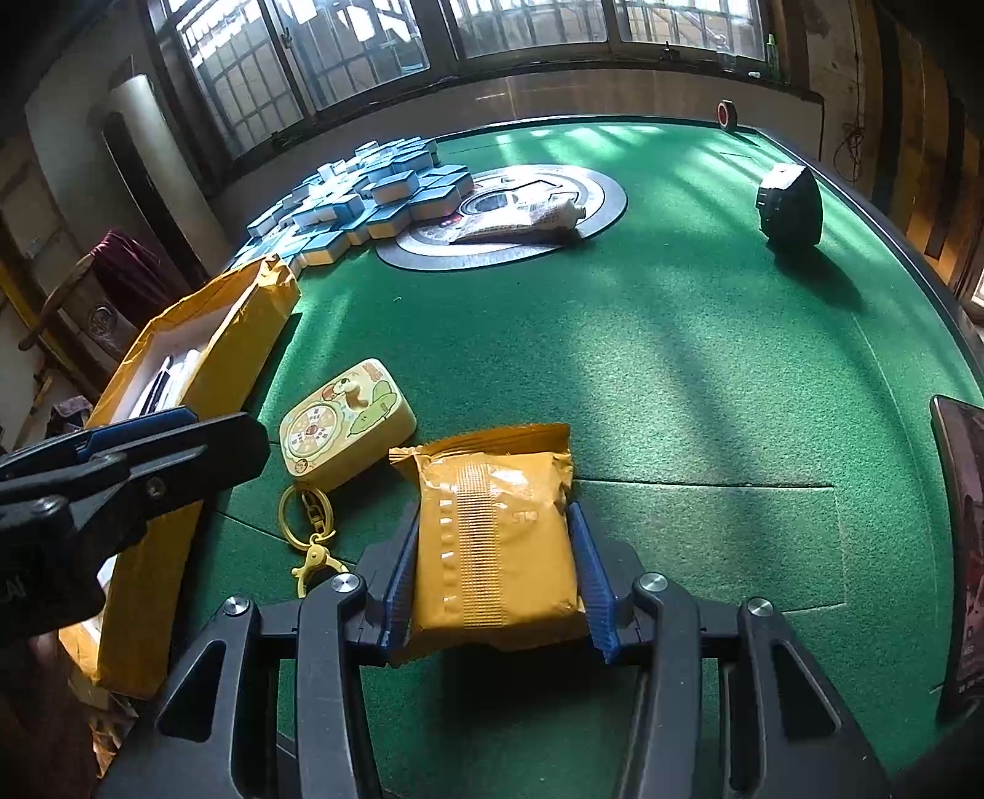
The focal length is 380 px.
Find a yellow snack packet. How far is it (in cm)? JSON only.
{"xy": [497, 578], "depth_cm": 9.4}
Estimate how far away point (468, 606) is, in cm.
8.8
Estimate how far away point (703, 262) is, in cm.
20.1
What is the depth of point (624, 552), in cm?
8.9
